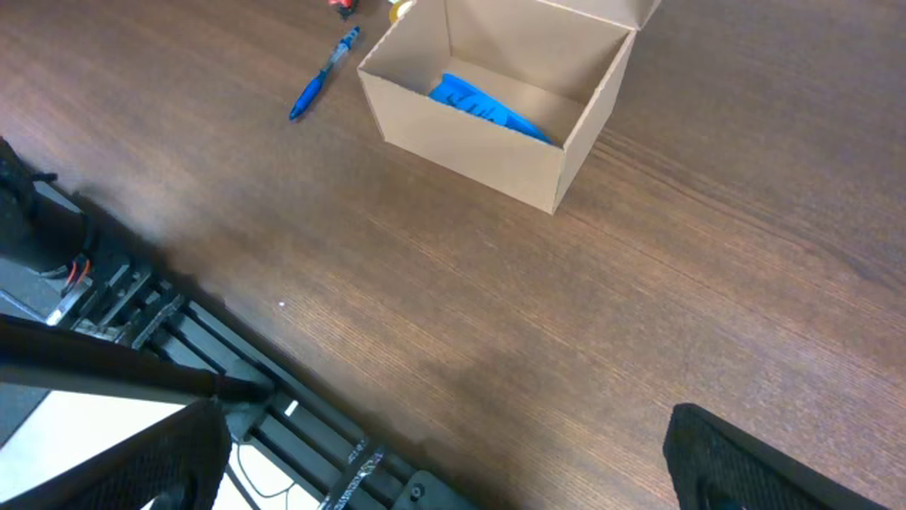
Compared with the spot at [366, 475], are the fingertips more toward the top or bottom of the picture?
The fingertips are nearer the top of the picture than the spot at [366, 475].
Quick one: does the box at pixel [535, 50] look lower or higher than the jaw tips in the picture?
In the picture, the box at pixel [535, 50] appears higher than the jaw tips.
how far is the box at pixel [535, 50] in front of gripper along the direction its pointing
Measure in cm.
Roughly 42.0 centimetres.
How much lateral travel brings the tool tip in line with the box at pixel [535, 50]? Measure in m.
0.082 metres to the right, approximately.
